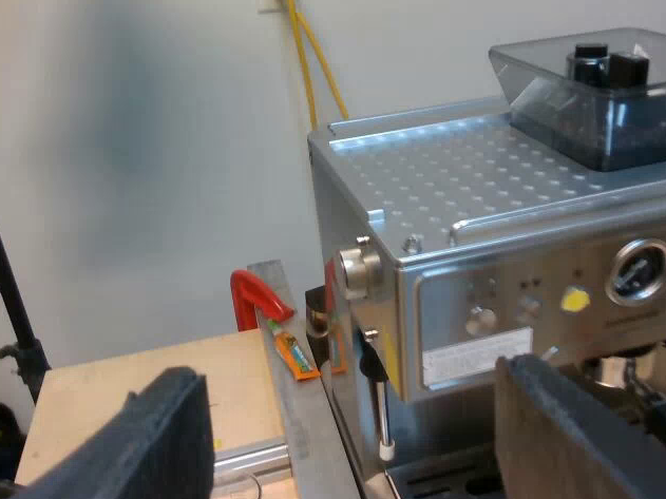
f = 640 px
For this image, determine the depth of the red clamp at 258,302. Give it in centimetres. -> The depth is 81.6 cm.
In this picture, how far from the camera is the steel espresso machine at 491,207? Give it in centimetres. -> That's 39.2 cm.
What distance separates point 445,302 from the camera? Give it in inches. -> Depth: 14.2 in.
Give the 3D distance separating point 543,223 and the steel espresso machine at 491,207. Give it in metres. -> Around 0.038 m, point to point.
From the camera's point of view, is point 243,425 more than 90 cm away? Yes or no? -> No
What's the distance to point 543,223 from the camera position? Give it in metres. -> It's roughly 0.363 m from the lens.
